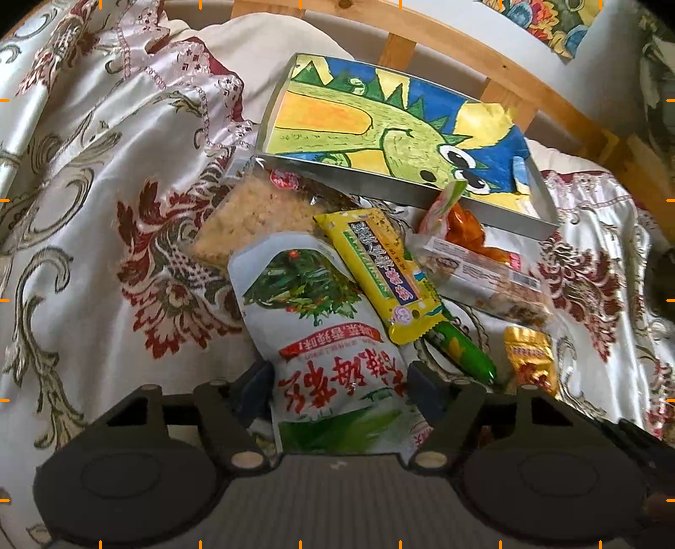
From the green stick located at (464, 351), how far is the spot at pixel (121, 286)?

230 millimeters

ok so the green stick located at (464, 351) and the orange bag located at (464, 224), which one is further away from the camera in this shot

the orange bag

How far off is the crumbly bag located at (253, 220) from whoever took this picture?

211 millimeters

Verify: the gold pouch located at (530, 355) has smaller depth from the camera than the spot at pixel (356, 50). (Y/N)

Y

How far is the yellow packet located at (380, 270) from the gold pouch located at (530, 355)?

126 millimeters

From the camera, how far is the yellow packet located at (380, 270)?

201 millimeters

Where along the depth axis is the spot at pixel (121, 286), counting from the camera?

164 millimeters

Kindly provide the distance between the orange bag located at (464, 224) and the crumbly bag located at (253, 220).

182 millimeters

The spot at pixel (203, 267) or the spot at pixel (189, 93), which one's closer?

the spot at pixel (203, 267)

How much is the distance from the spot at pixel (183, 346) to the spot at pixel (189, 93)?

240 millimeters

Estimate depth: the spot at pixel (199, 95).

240 millimeters

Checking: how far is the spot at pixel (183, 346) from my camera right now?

155 millimeters

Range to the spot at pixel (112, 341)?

142 millimeters

